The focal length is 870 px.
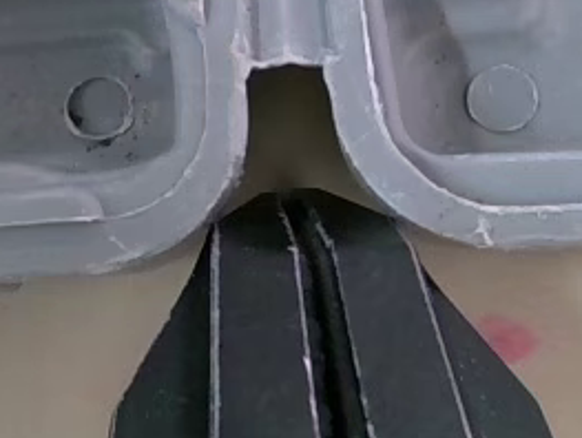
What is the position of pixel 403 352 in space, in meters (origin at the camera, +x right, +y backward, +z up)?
(0.009, -0.070, -0.010)

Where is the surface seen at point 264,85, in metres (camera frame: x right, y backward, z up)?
(-0.003, -0.099, 0.015)

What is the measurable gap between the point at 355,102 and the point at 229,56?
0.49 inches

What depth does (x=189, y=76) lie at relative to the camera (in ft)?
0.260

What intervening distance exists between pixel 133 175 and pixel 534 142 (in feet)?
0.149

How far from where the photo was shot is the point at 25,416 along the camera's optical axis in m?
0.099

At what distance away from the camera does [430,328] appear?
7.4 cm

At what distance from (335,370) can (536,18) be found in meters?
0.052

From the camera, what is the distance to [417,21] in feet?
0.310

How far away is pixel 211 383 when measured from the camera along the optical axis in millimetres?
66

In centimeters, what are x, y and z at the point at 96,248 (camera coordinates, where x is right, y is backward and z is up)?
(-1.8, -7.6, -0.3)

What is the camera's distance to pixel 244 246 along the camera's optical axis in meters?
0.085

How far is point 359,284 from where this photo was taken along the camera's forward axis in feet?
0.256

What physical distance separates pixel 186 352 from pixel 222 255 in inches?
0.57

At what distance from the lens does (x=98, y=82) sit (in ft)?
0.321

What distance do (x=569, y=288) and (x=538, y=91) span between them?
23 mm

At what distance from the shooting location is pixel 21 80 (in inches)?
3.86
